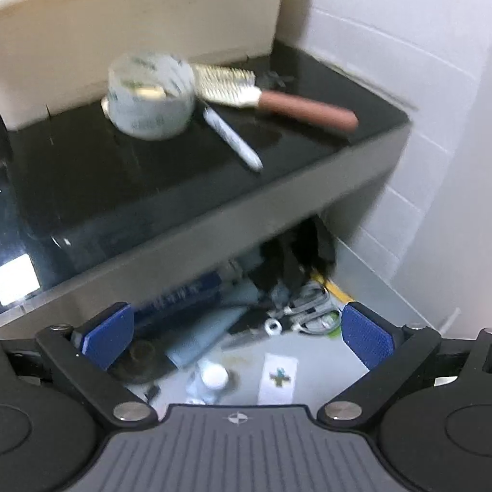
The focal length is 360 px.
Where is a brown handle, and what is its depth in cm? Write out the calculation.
Position in the image: (277, 98)
Edges: (259, 98), (358, 124)
Apparent size = sqrt((358 - 259)^2 + (124 - 98)^2) = 102 px
Physical size ≈ 10.0 cm
Depth = focal length * physical size / apparent size = 360 * 10.0 / 102 = 35.3 cm
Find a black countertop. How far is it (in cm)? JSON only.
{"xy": [123, 184], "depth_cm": 27.1}
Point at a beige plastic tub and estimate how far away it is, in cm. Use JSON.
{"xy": [123, 2], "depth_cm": 29.4}
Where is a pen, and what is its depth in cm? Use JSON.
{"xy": [234, 139], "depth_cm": 30.1}
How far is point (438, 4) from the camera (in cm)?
26.3
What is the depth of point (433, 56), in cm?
29.9
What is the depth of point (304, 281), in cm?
57.7
